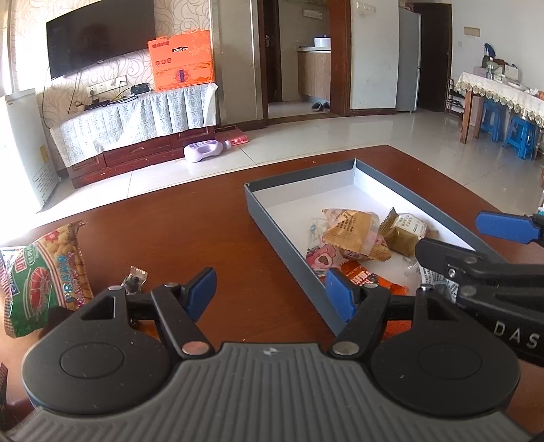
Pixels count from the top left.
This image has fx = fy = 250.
The real-world distance between the pink packet located at (321, 260) and the small dark candy located at (134, 280) is approximately 18cm.
Measured from the camera, the surface at (383, 84) is 262cm away.
In the real scene, the olive packet located at (404, 233) and the tan packet located at (353, 234) are separated by 7cm, point to point.
In this image, the depth of the small dark candy located at (134, 280) is roughly 22cm.
Looking at the olive packet located at (404, 233) and the surface at (148, 70), the one further back is the surface at (148, 70).
From the camera's viewpoint, the closer of the tan packet located at (353, 234) and the surface at (255, 269) is the tan packet located at (353, 234).
The estimated depth of the surface at (199, 173) from the camera is 153cm.
